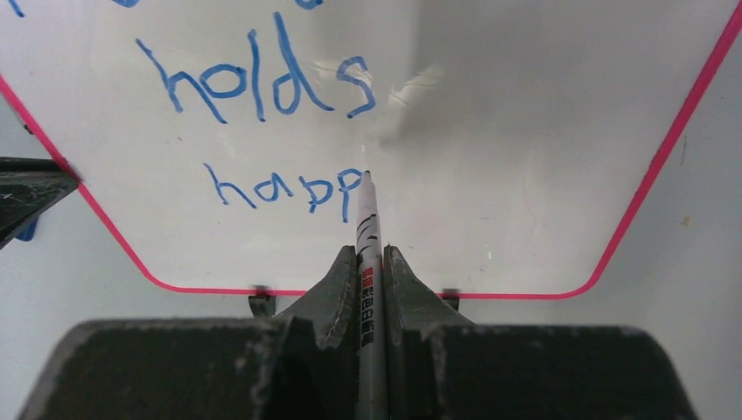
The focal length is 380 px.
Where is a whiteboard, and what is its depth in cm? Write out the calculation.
Position in the image: (217, 108)
Opposite edges: (47, 149), (670, 149)
Span in pixels = 670 - 47 = 623 px
Physical span ~ 35.0 cm
Depth = focal length * physical span / span in pixels = 380 * 35.0 / 623 = 21.3 cm
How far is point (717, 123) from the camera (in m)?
0.31
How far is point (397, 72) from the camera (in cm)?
17.8
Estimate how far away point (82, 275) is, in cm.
34.8
